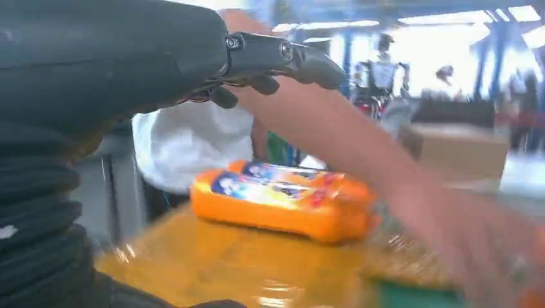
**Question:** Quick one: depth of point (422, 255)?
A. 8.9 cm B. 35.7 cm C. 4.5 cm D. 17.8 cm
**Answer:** B. 35.7 cm

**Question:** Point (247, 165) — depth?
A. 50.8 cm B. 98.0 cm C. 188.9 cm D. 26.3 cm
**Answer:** A. 50.8 cm

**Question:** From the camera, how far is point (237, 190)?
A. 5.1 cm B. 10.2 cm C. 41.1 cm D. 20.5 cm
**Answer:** C. 41.1 cm

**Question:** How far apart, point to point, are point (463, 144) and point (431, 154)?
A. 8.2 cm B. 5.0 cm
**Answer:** A. 8.2 cm

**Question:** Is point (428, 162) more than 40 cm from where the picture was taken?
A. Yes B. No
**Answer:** A. Yes

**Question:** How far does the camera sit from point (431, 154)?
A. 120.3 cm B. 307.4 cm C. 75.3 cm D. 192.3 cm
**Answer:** C. 75.3 cm

